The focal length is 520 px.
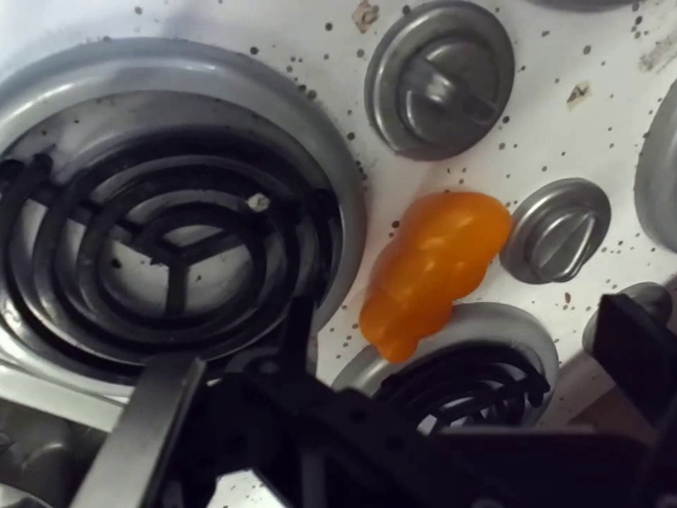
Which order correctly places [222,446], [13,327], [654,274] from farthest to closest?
[654,274]
[13,327]
[222,446]

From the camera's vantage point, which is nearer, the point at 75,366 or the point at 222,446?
the point at 222,446

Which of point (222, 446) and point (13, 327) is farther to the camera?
point (13, 327)

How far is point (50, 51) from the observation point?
0.148 metres

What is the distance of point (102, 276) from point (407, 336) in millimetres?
115

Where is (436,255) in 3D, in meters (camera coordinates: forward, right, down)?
(0.190, 0.036, 0.001)

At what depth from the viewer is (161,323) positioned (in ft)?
0.623

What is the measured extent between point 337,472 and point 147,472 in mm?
35

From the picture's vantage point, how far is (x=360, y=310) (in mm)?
219

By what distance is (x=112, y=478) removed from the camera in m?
0.084

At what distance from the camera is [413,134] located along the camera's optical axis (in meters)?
0.177

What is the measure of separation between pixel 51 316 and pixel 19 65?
7.9 cm

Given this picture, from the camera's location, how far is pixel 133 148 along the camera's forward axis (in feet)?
0.509

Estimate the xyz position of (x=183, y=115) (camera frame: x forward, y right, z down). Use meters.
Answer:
(0.158, -0.046, -0.041)

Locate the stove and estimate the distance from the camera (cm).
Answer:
[572, 138], 20.3 cm

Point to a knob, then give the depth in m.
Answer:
(560,231), 0.216 m

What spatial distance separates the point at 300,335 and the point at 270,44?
8.9 centimetres

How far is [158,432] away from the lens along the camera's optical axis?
3.69 inches

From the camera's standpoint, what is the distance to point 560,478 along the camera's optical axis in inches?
3.22
